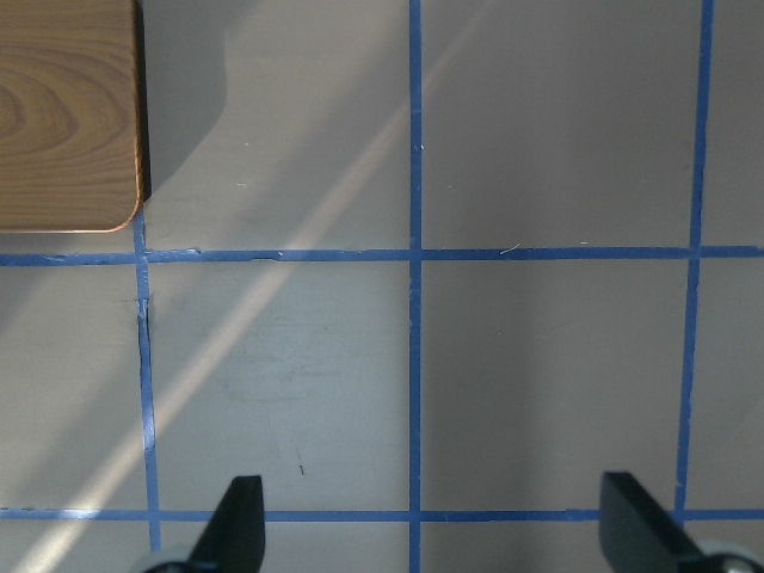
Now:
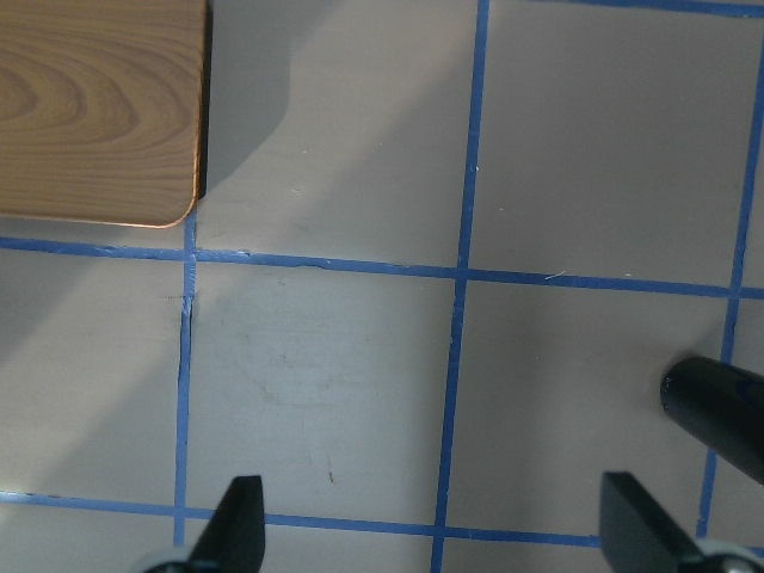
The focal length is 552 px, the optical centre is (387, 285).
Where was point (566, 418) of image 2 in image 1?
[533, 393]
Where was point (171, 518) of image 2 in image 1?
[145, 523]
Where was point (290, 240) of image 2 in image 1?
[240, 234]
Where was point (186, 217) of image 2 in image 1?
[133, 220]
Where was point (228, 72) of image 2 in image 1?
[163, 69]
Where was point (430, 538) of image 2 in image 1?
[406, 524]
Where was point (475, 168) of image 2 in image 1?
[420, 147]
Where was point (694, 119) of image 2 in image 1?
[639, 79]
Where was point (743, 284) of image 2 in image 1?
[702, 243]
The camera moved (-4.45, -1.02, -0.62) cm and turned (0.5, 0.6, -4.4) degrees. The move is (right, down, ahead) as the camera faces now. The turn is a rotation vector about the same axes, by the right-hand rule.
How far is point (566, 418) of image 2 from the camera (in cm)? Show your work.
Same point in image 1: (533, 393)
Lens distortion: small
With the camera's turn undone = (533, 393) rotated by (-0.5, -0.6, 4.4) degrees = (518, 408)
Parallax in x = 518 - 566 = -48 px
Pixels from centre = 518 - 387 = 131 px
Depth = (focal length · move right - pixels from centre · move ahead) / parallax = (552 · (-4.45) - 131 · (-0.62)) / (-48) = (-2456.4 - (-81.22)) / (-48) = -2375.18 / (-48) = 49.5 cm
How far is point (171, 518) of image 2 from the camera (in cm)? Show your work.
Same point in image 1: (145, 523)
Lens distortion: small
With the camera's turn undone = (145, 523) rotated by (-0.5, -0.6, 4.4) degrees = (119, 510)
Parallax in x = 119 - 171 = -52 px
Pixels from centre = 119 - 387 = -268 px
Depth = (focal length · move right - pixels from centre · move ahead) / parallax = (552 · (-4.45) - (-268) · (-0.62)) / (-52) = (-2456.4 - 166.16) / (-52) = -2622.56 / (-52) = 50.4 cm
